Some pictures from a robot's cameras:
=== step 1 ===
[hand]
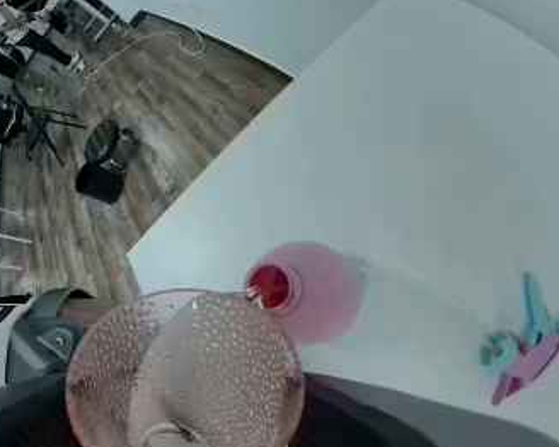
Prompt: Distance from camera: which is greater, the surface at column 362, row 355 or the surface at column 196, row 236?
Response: The surface at column 196, row 236.

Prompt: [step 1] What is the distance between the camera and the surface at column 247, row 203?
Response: Approx. 31.9 centimeters.

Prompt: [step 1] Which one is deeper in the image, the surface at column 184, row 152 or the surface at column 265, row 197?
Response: The surface at column 184, row 152.

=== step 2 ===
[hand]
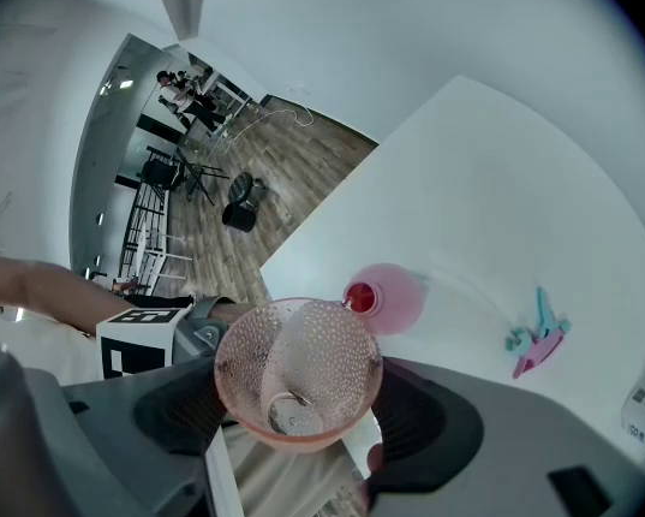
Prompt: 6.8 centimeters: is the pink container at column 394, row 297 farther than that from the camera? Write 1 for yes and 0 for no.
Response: 1

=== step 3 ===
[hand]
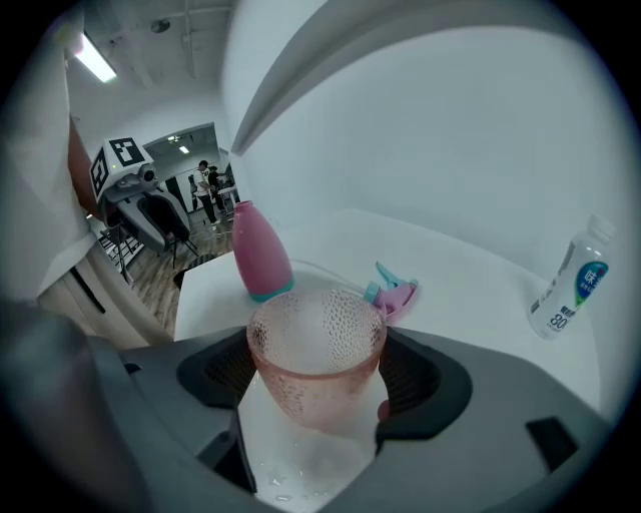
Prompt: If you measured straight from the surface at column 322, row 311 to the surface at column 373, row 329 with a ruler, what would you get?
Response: Approx. 3.6 centimeters.

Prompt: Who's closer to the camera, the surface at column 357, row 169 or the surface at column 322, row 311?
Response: The surface at column 322, row 311.

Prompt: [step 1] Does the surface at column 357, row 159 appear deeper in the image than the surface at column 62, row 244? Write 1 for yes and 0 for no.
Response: 0

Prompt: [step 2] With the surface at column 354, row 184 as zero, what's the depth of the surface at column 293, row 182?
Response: Approx. 126.3 centimeters.

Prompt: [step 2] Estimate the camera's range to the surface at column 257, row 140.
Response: Approx. 211.3 centimeters.

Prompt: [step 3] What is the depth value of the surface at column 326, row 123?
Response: Approx. 56.6 centimeters.

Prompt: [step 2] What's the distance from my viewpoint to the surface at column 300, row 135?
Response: Approx. 168.2 centimeters.

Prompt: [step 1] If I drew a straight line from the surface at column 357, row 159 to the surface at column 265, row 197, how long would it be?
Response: Approx. 11.1 centimeters.

